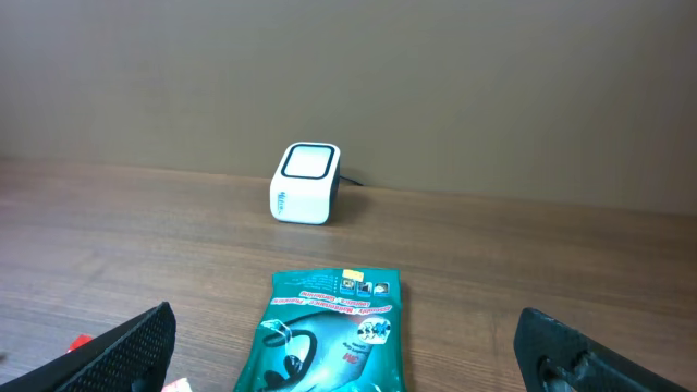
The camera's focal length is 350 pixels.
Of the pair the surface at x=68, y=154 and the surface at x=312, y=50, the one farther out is the surface at x=68, y=154.
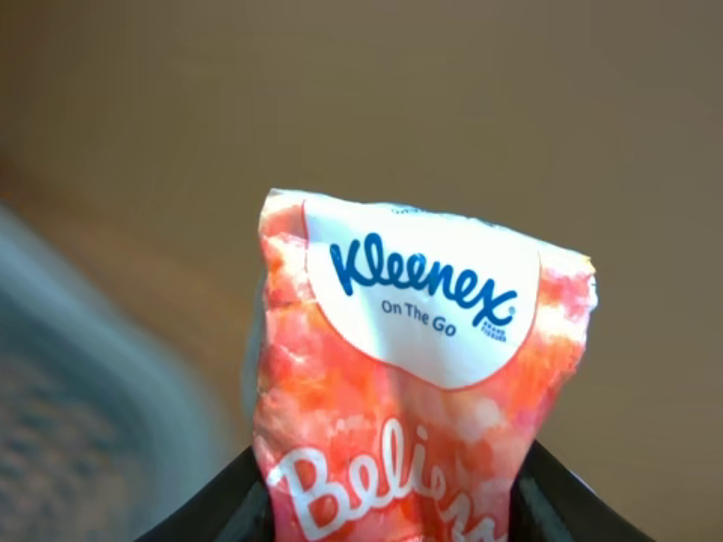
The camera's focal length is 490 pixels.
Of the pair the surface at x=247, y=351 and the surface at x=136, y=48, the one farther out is the surface at x=247, y=351.
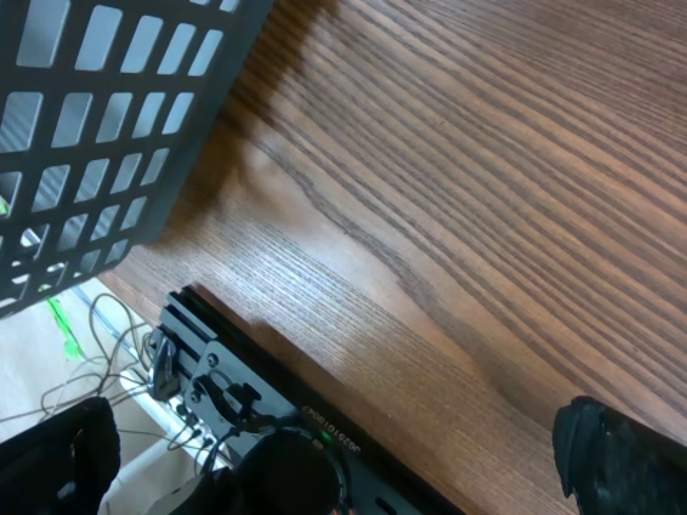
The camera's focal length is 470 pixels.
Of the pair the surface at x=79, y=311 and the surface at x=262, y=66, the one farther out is the surface at x=79, y=311.
